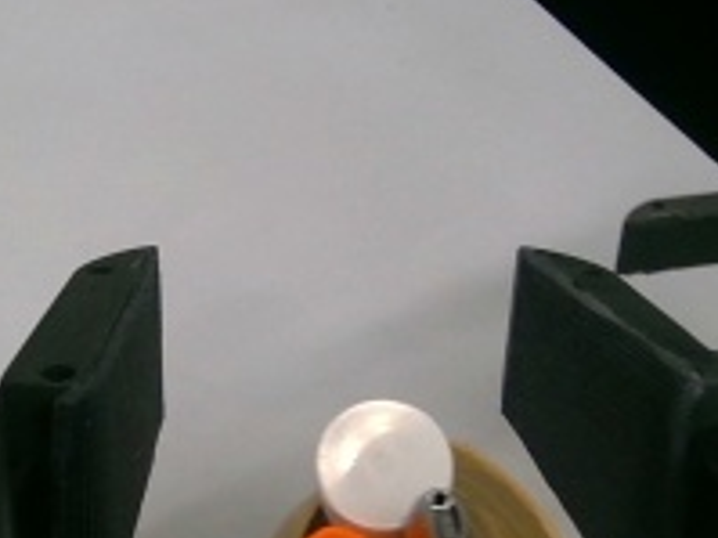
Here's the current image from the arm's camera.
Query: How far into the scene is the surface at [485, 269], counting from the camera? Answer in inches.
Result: Depth: 14.7 inches.
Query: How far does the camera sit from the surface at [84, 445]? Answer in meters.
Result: The surface at [84, 445] sits about 0.073 meters away.
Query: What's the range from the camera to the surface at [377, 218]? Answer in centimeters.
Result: 36.8 centimeters from the camera.
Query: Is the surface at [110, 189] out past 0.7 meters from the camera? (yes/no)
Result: No.
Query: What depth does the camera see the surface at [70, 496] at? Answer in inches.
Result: The camera is 2.9 inches from the surface at [70, 496].
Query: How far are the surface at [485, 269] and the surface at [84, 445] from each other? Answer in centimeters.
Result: They're about 31.4 centimeters apart.
